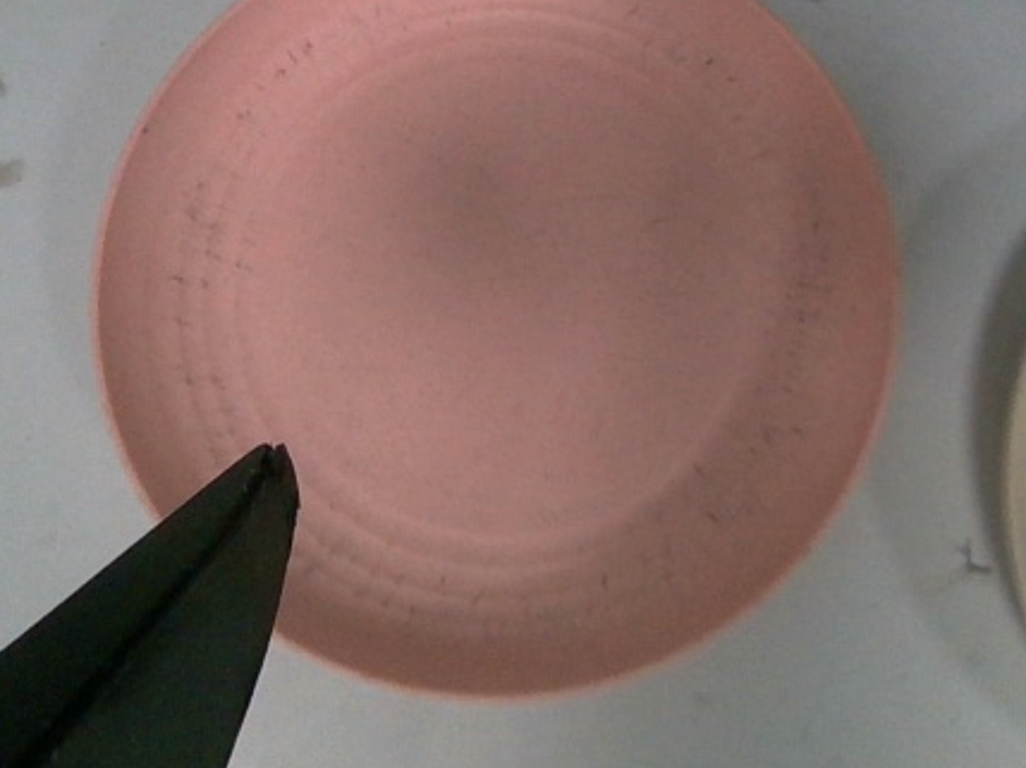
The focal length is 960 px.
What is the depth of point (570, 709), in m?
0.273
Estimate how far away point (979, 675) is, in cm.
27.9
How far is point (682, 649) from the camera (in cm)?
25.3
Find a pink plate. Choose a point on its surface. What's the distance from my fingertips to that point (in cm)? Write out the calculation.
Where the fingertips would meet: pixel (662, 454), depth ~ 10.2 cm
Pink plate: pixel (501, 221), depth ~ 29.7 cm
Forward = object depth - fingertip depth = 29.7 - 10.2 = 19.5 cm
Right of the fingertips ~ -3.3 cm
Down from the fingertips ~ -3.1 cm
Straight-line distance = sqrt(forward**2 + right**2 + down**2) = sqrt(19.5**2 + (-3.3)**2 + (-3.1)**2) = 20.0 cm
